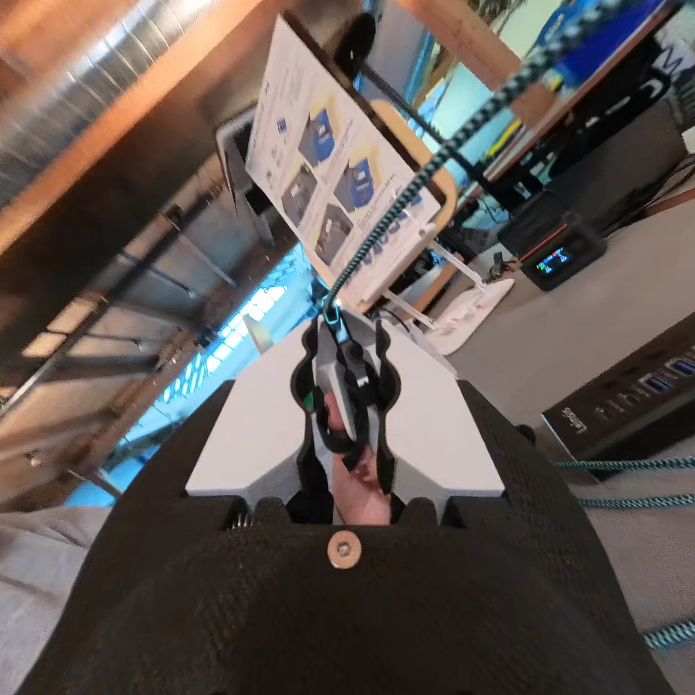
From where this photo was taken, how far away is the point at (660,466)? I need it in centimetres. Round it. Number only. 15
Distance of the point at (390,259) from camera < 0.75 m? Yep
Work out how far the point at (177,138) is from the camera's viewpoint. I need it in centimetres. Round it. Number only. 223
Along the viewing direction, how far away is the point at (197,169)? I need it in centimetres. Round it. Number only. 241
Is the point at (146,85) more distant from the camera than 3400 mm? Nope
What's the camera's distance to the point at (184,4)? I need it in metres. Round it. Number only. 1.59
